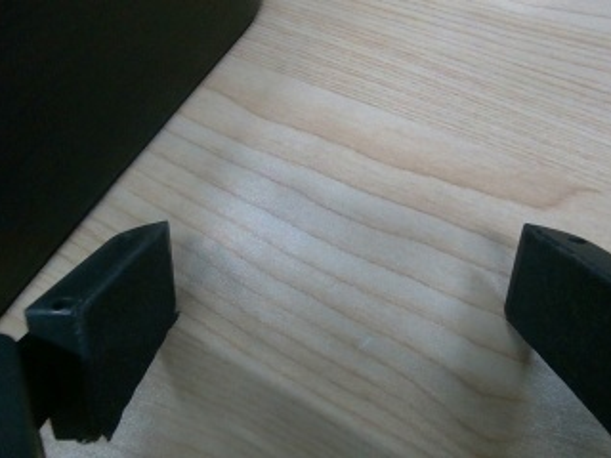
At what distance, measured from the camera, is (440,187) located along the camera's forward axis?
0.118 meters

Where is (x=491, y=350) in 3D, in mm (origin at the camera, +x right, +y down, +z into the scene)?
(44, 28, 98)

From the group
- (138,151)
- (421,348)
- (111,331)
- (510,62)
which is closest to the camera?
(111,331)

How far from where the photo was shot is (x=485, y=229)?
112 mm

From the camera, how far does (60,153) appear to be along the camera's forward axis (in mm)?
94

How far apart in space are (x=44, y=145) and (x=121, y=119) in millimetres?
23

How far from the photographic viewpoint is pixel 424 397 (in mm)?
93

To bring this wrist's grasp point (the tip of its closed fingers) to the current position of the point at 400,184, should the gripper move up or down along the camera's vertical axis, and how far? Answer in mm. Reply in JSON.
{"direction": "up", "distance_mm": 19}

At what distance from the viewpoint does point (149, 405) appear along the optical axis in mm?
91

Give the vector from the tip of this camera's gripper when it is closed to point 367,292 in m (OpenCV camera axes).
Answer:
(0.008, 0.009, -0.009)

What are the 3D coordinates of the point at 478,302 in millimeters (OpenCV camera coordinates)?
(43, 18, 103)

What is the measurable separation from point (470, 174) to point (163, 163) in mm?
90

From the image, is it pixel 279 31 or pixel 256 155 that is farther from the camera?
pixel 279 31

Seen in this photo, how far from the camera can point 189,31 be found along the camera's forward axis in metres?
0.120

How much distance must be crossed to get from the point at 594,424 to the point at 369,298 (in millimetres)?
55

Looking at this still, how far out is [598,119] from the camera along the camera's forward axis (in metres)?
0.129

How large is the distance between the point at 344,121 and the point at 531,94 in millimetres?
62

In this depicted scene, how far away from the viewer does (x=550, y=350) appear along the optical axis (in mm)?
78

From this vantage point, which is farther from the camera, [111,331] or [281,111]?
[281,111]

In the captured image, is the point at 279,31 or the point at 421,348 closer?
the point at 421,348

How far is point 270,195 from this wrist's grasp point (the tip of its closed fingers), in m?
0.024

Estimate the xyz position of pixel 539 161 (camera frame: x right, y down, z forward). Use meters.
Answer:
(0.069, -0.020, 0.122)

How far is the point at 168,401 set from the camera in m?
0.092

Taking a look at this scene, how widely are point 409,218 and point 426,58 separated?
0.064m

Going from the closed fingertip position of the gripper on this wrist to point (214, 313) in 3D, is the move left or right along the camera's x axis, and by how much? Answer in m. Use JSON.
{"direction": "left", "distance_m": 0.029}

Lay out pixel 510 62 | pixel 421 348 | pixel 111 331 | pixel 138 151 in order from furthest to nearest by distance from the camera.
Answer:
pixel 510 62 → pixel 138 151 → pixel 421 348 → pixel 111 331
